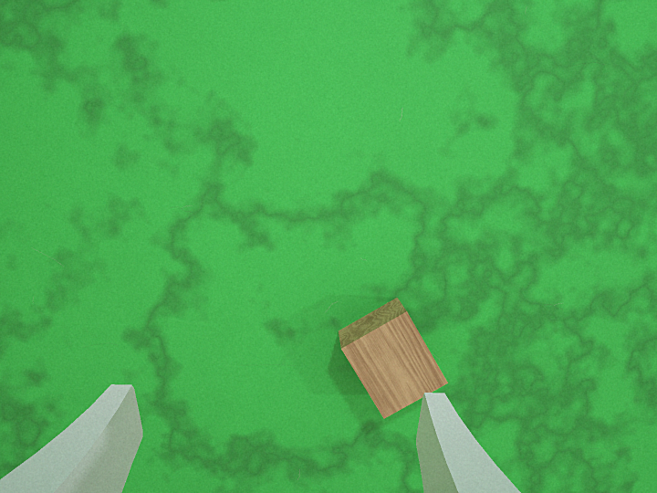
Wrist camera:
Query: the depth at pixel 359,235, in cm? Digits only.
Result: 23.1
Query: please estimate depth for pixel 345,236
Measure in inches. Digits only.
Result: 9.1
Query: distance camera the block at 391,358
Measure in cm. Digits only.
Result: 21.6
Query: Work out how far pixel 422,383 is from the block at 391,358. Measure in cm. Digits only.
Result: 2.0
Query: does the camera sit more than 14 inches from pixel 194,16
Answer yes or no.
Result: No.
